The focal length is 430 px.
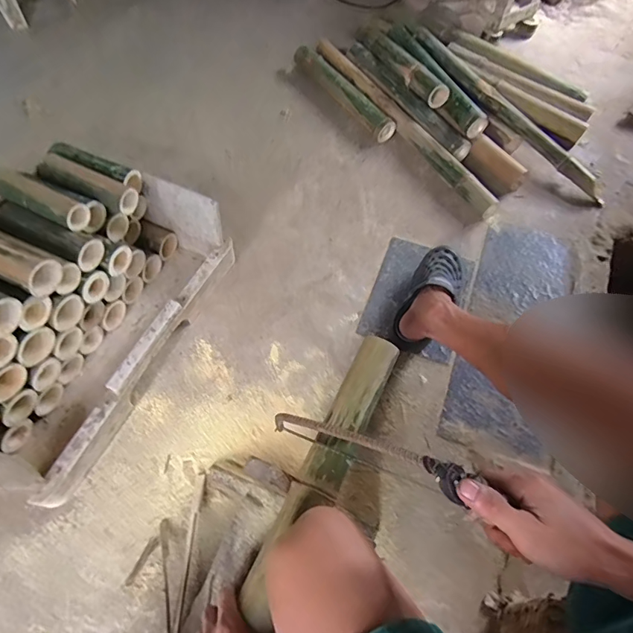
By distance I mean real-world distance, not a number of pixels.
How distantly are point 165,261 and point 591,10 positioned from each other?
6.678 ft

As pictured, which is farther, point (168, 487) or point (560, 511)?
point (168, 487)

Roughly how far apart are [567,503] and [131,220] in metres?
0.904

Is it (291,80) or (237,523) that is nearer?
(237,523)

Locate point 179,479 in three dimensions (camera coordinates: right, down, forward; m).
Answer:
(-0.247, 0.294, 0.775)

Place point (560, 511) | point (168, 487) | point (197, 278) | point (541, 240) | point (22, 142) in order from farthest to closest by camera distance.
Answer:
point (22, 142) → point (541, 240) → point (197, 278) → point (168, 487) → point (560, 511)

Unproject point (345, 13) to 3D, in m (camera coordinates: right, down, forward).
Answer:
(0.097, -1.029, 1.463)

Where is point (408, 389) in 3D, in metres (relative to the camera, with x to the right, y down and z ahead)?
(0.189, 0.151, 0.886)

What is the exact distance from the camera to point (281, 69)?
141.6 centimetres

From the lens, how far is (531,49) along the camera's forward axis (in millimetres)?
1519

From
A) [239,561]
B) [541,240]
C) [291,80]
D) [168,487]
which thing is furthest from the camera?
[291,80]

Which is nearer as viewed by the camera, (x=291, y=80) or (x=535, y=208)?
(x=535, y=208)

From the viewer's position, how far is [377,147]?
124.8 centimetres

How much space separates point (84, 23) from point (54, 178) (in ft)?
3.812

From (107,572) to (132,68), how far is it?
148.3 centimetres

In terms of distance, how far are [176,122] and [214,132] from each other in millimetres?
117

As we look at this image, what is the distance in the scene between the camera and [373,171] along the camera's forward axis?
1.211 metres

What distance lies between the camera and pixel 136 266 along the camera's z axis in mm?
905

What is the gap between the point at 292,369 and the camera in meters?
0.890

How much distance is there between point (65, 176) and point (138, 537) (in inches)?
26.07

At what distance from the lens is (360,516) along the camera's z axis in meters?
0.757

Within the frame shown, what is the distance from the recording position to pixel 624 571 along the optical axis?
1.054 feet

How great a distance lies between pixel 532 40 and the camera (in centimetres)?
155.7
